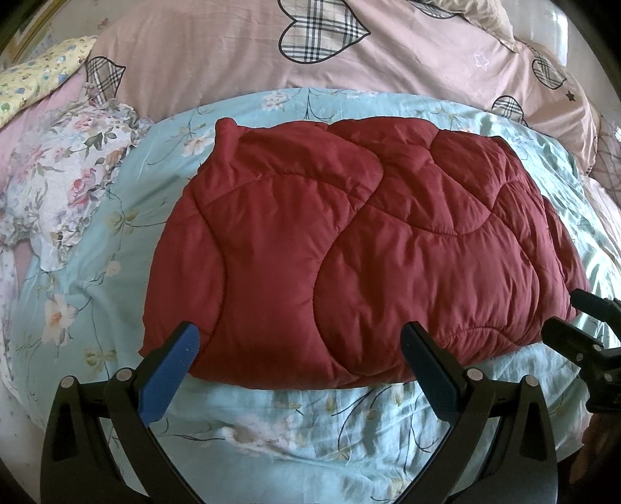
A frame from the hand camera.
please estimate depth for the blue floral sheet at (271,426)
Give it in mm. I'd say 170 millimeters.
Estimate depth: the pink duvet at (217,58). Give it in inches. It's roughly 14.2 inches from the lens.
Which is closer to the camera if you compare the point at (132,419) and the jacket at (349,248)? The point at (132,419) is nearer.
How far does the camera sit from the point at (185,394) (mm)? Depth: 176 millimeters.
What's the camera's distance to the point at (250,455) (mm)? Looks like 148 millimeters.
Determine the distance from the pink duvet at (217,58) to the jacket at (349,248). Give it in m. About 0.506 meters, straight-line.
